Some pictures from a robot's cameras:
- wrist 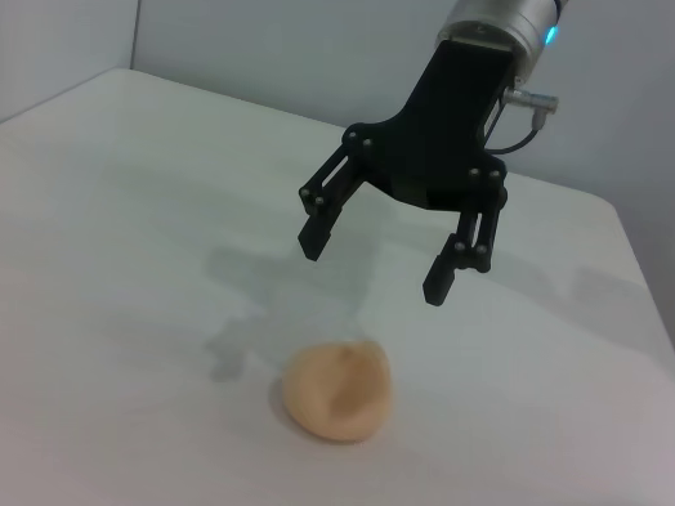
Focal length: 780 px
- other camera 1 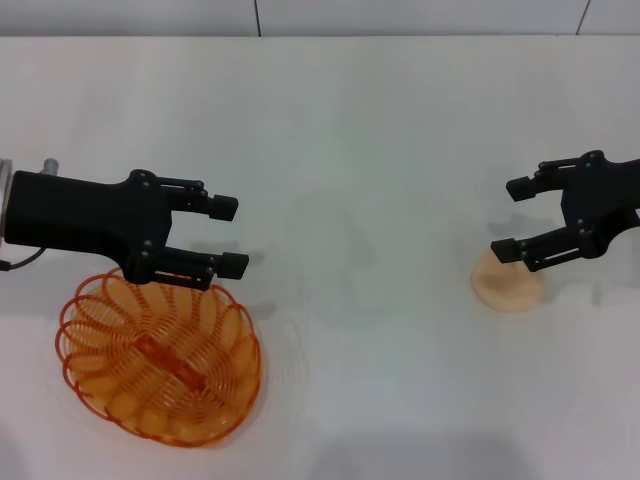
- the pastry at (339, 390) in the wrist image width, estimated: 0.062 metres
